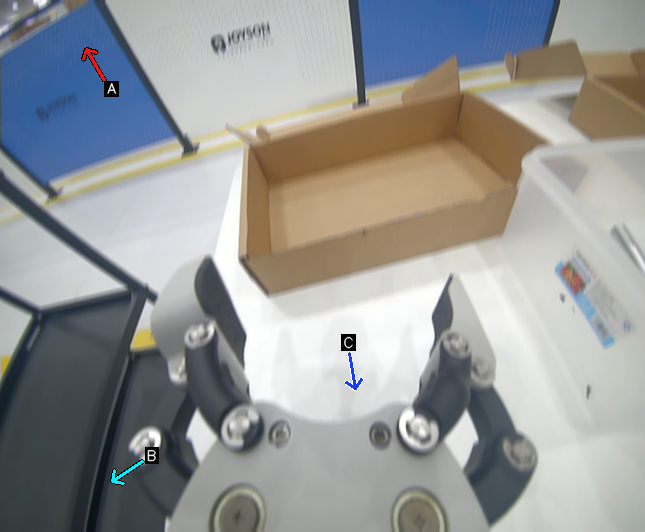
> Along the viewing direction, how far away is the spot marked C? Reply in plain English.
195 mm, roughly.
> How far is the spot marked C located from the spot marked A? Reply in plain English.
Just about 2112 mm.
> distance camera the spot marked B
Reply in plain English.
Depth: 577 mm.
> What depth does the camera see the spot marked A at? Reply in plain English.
Around 1181 mm.
